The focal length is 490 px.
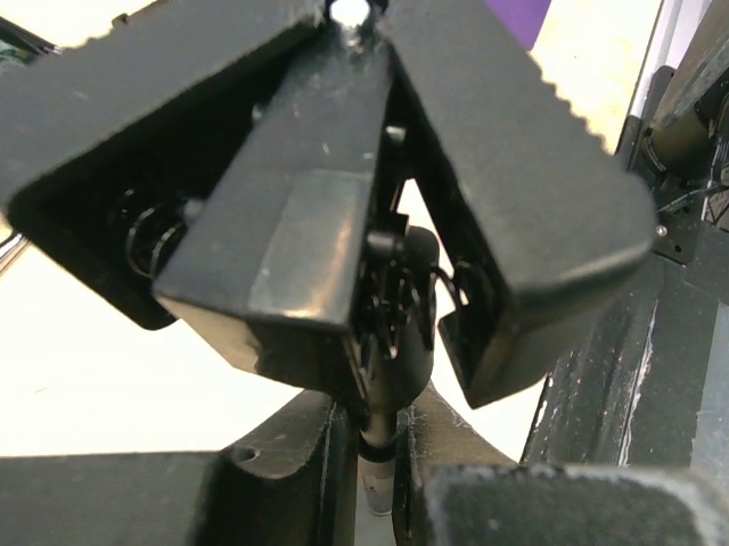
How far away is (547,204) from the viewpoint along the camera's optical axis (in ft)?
0.150

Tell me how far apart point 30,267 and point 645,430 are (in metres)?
0.413

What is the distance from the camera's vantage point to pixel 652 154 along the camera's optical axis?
0.392 meters

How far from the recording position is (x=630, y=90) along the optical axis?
17.33 inches

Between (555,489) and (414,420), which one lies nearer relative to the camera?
(555,489)

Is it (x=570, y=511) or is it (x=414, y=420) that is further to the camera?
(x=414, y=420)

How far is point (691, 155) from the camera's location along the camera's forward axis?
0.367 metres

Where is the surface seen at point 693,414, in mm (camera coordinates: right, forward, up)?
(234, 327, -101)

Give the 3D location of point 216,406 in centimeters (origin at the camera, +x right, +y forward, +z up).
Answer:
(-8.8, 30.1, -8.0)

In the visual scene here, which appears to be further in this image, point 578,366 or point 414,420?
point 578,366

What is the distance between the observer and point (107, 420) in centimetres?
29.2

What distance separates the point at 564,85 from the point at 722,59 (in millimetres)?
288

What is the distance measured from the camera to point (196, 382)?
0.304 m

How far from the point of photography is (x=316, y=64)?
0.062 meters

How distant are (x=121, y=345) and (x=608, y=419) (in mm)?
320

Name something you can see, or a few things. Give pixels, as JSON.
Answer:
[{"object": "clip", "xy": [371, 206]}]

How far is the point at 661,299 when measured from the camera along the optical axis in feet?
1.172

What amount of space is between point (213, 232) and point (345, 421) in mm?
53
